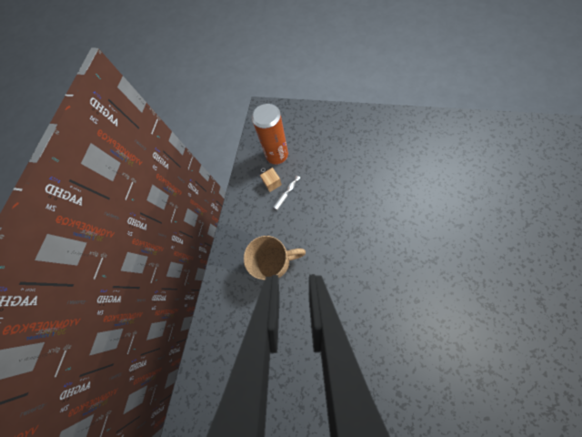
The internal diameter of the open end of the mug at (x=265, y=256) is 2.8 in.
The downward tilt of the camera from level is 71 degrees.
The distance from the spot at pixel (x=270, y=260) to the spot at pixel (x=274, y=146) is 9.0 in.
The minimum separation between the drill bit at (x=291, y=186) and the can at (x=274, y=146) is 1.8 in.
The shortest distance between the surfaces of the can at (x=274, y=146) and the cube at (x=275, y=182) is 0.9 in.
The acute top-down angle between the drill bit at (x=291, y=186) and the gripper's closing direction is 55 degrees.
